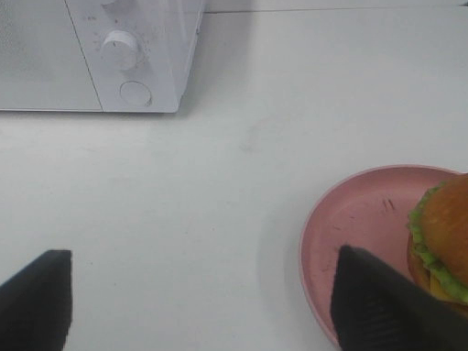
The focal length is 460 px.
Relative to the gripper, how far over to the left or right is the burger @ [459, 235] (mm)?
right 176 mm
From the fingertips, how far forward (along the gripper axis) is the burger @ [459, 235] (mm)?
roughly 167 mm
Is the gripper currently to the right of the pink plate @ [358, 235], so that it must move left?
nope
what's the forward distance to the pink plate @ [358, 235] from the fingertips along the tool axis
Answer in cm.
roughly 25.7 cm
